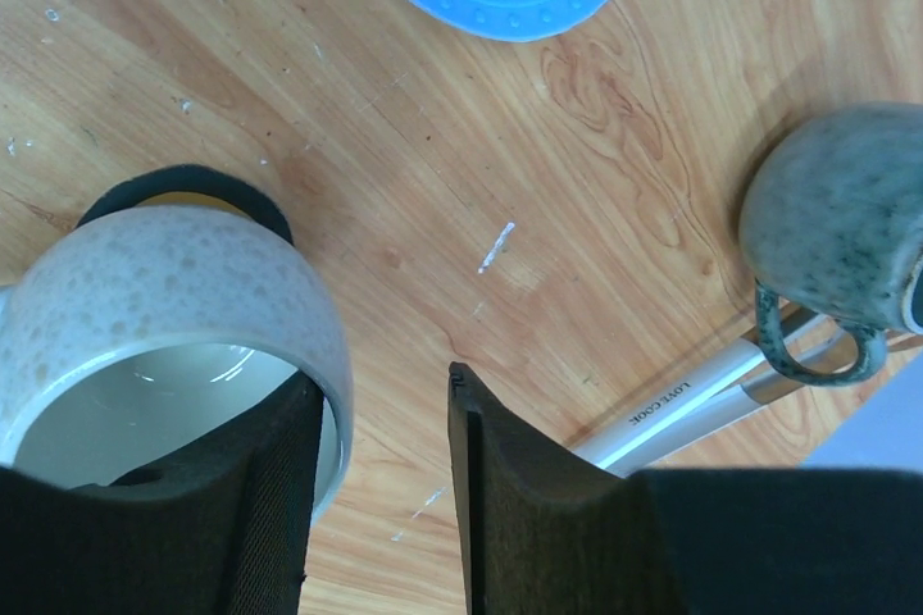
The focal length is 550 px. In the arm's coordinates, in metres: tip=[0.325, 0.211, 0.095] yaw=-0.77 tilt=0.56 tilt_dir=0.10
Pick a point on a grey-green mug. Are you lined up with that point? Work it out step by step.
Grey-green mug: pixel (851, 201)
Going straight down, the gripper lands at: (319, 272)
Gap right in the image ≈ 0.203 m
Gap up in the image ≈ 0.024 m
Image right, in the arm's axes = (cos(yaw), sin(yaw)) = (cos(-0.77), sin(-0.77)) = (0.718, -0.696)
Image up, in the arm's axes = (-sin(yaw), cos(yaw)) = (0.696, 0.718)
Move = gap right × image right + gap up × image up = 0.203 × (0.718, -0.696) + 0.024 × (0.696, 0.718) = (0.162, -0.124) m
New position = tip + move = (0.325, 0.211) + (0.162, -0.124) = (0.487, 0.087) m
Length of the move = √(0.162² + (-0.124)²) = 0.204 m
Lined up (within 0.02 m)? 0.204 ≥ 0.02, so no
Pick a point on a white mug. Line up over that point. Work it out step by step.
White mug: pixel (168, 313)
Going straight down, the gripper lands at: (319, 272)
Gap right in the image ≈ -0.050 m
Gap up in the image ≈ 0.032 m (as if seen from straight overhead; perspective puts the point's pixel below the landing spot)
Image right, in the arm's axes = (cos(yaw), sin(yaw)) = (cos(-0.77), sin(-0.77)) = (0.718, -0.696)
Image up, in the arm's axes = (-sin(yaw), cos(yaw)) = (0.696, 0.718)
Move = gap right × image right + gap up × image up = -0.050 × (0.718, -0.696) + 0.032 × (0.696, 0.718) = (-0.014, 0.058) m
New position = tip + move = (0.325, 0.211) + (-0.014, 0.058) = (0.311, 0.269) m
Length of the move = √((-0.014)² + 0.058²) = 0.060 m
Already lined up (within 0.02 m)? 0.060 ≥ 0.02, so no
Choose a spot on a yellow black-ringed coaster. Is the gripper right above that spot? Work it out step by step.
Yellow black-ringed coaster: pixel (190, 180)
Going straight down, the gripper lands at: (319, 272)
Gap right in the image ≈ -0.042 m
Gap up in the image ≈ 0.040 m
Image right, in the arm's axes = (cos(yaw), sin(yaw)) = (cos(-0.77), sin(-0.77)) = (0.718, -0.696)
Image up, in the arm's axes = (-sin(yaw), cos(yaw)) = (0.696, 0.718)
Move = gap right × image right + gap up × image up = -0.042 × (0.718, -0.696) + 0.040 × (0.696, 0.718) = (-0.002, 0.058) m
New position = tip + move = (0.325, 0.211) + (-0.002, 0.058) = (0.323, 0.269) m
Length of the move = √((-0.002)² + 0.058²) = 0.058 m
Lined up (within 0.02 m)? 0.058 ≥ 0.02, so no
